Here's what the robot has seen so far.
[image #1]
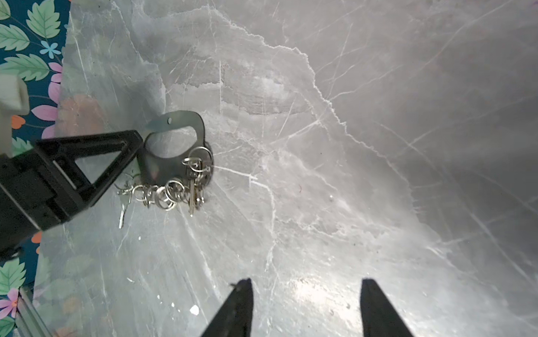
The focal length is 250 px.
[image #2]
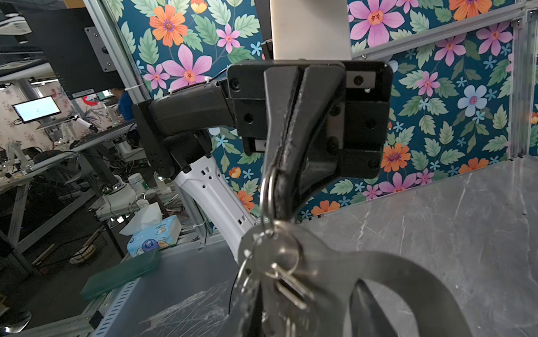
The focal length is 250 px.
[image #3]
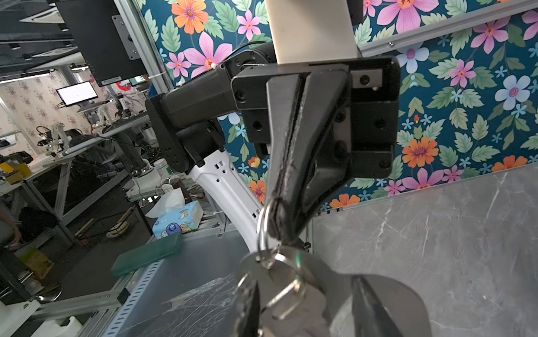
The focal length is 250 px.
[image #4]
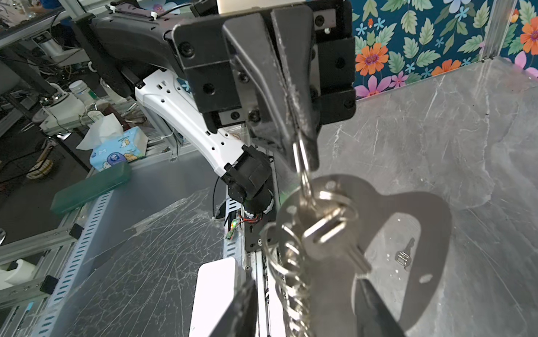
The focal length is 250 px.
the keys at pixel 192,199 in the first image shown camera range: 27 centimetres.
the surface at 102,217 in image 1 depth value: 40 centimetres.
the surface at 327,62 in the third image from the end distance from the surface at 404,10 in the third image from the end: 63 centimetres.
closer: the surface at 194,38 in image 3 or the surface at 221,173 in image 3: The surface at 221,173 in image 3.
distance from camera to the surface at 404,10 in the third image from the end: 58 centimetres.
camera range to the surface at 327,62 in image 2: 14 centimetres.
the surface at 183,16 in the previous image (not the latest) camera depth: 63 centimetres.
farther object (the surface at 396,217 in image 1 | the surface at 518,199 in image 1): The surface at 396,217 in image 1.
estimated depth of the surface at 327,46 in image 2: 15 centimetres.
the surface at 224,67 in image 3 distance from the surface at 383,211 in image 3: 56 centimetres.
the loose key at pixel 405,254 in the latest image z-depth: 42 centimetres.
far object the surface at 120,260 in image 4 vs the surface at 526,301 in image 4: The surface at 120,260 in image 4.
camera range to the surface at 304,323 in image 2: 9 centimetres.
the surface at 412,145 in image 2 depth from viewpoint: 72 centimetres.
